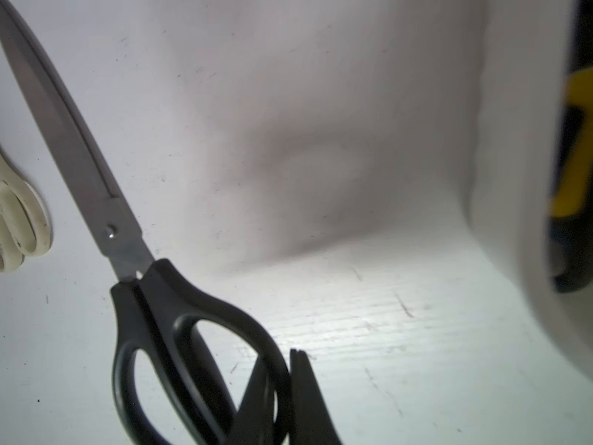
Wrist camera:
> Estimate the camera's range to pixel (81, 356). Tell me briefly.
I'd say 20.4 cm.
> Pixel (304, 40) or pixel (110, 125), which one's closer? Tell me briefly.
Closer: pixel (304, 40)
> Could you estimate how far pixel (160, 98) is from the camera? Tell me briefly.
Depth: 15.7 cm.
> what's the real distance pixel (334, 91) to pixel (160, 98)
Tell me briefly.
approx 11.3 cm
